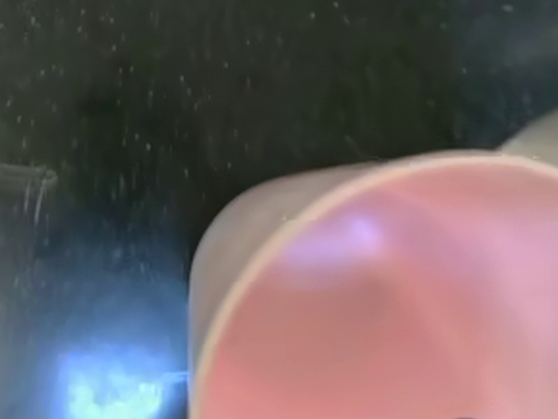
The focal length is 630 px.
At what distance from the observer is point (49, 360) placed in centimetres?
15.1

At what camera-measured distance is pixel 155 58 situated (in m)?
0.150

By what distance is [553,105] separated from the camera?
0.185 metres

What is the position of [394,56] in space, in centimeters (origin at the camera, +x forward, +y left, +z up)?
(16.9, -2.8, 3.8)

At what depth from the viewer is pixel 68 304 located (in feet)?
0.494

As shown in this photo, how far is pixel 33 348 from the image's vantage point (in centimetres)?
14.9

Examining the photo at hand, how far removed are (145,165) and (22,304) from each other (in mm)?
47

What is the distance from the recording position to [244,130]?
0.523 feet

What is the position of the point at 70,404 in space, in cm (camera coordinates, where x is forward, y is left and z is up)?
(15.4, 5.4, -5.1)

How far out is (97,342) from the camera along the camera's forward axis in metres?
0.154

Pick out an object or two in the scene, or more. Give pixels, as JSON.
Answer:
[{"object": "pink cup", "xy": [433, 375]}]

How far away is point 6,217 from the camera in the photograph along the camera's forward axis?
14.3 cm

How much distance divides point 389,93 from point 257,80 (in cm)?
3.4

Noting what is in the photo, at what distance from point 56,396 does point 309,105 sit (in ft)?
0.325

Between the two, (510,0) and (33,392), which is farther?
(510,0)

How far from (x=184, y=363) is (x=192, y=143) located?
0.058 metres

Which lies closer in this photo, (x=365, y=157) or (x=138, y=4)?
(x=138, y=4)
